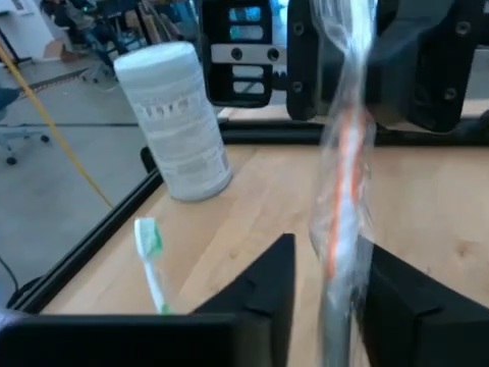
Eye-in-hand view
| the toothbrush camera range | 9.4 inches. |
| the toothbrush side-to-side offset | Left: 4.4 inches. |
